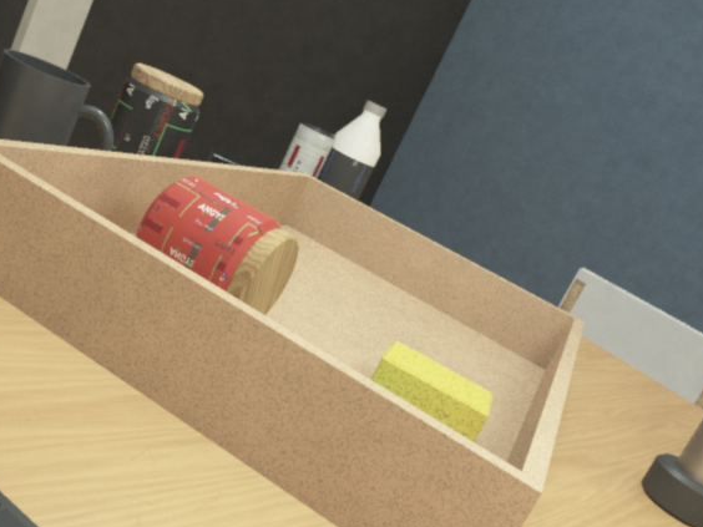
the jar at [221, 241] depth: 22.1 inches
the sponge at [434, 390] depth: 22.4 inches
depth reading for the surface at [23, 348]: 17.0 inches
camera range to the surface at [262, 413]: 16.7 inches
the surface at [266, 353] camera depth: 16.6 inches
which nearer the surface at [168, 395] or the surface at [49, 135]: The surface at [168, 395]
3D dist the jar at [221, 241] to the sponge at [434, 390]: 7.4 inches
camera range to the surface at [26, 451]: 13.7 inches
